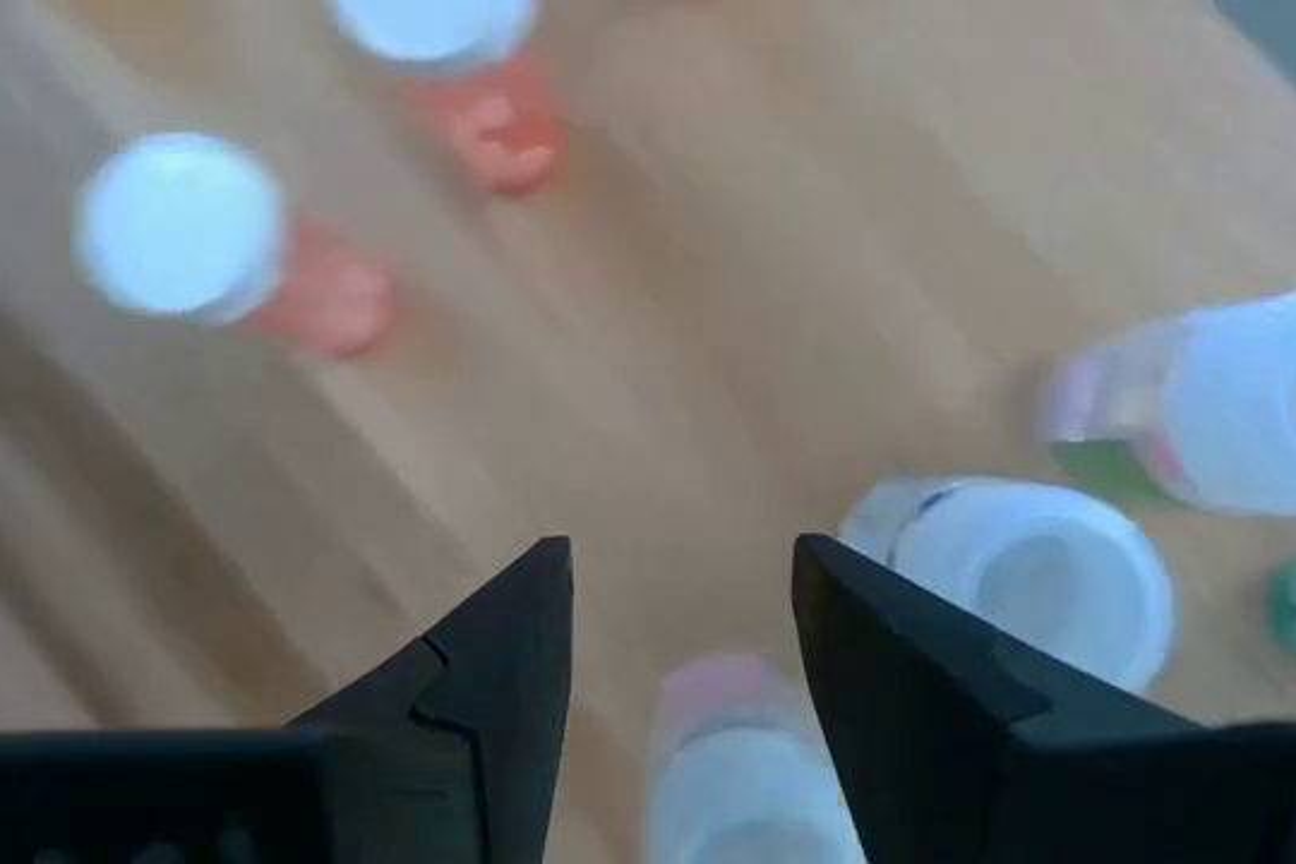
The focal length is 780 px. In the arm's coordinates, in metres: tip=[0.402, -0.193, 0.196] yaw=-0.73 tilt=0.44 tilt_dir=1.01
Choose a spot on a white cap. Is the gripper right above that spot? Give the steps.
White cap: at (183, 217)
Going straight down, the gripper lands at: (693, 543)
Offset right in the picture ≈ -0.070 m
Offset up in the picture ≈ 0.049 m
Picture right, in the arm's axes = (cos(yaw), sin(yaw)) = (cos(-0.73), sin(-0.73)) = (0.745, -0.667)
Picture up, in the arm's axes = (-sin(yaw), cos(yaw)) = (0.667, 0.745)
Move = offset right · picture right + offset up · picture up = -0.070 · (0.745, -0.667) + 0.049 · (0.667, 0.745) = (-0.019, 0.083) m
Target = tip + move = (0.402, -0.193) + (-0.019, 0.083) = (0.383, -0.110) m
Distance to move = √((-0.019)² + 0.083²) = 0.085 m
Lined up (within 0.02 m)? 0.085 ≥ 0.02, so no
